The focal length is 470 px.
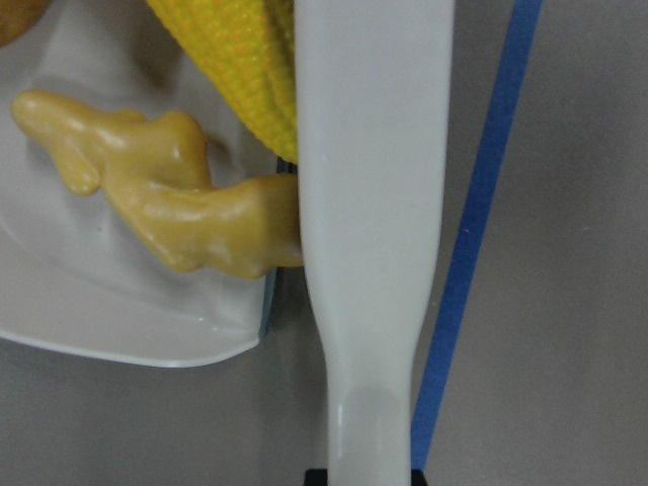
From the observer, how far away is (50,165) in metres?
0.205

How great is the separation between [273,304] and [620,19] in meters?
0.174

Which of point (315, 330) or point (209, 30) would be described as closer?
point (209, 30)

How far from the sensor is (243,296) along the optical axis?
0.204 m

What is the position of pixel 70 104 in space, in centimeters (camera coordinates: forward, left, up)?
(17.6, 9.6, 5.1)

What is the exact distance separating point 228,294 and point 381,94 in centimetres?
13.1

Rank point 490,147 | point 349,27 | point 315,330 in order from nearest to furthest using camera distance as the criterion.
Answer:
point 349,27 < point 490,147 < point 315,330

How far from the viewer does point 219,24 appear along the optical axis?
122 millimetres

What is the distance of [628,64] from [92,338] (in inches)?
9.01

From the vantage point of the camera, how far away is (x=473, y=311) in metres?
0.193

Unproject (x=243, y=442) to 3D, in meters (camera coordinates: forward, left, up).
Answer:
(0.217, 0.038, -0.093)

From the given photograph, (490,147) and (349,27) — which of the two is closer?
(349,27)

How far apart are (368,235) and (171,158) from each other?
0.302 ft

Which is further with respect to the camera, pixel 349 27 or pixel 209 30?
pixel 209 30

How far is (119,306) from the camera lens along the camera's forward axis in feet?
0.668

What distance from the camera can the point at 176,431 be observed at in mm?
221

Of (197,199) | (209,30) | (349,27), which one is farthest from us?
(197,199)

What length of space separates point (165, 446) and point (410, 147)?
0.194 meters

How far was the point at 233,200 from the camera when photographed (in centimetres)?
15.7

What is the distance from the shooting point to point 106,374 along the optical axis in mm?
222

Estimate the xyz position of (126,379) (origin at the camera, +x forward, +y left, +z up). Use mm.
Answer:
(221, 94, -65)

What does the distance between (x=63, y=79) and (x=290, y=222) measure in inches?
5.00

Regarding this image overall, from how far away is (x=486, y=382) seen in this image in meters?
0.197
